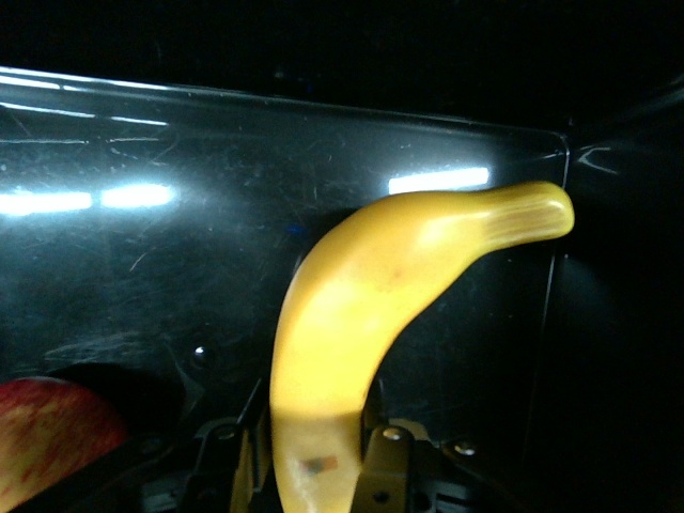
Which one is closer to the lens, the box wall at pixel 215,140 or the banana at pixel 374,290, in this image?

banana

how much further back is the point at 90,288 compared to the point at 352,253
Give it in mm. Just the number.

44

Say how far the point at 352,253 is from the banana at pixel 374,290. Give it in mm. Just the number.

13

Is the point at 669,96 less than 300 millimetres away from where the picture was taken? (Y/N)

Y

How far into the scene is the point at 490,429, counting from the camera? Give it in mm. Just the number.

190

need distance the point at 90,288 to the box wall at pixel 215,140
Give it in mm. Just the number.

78

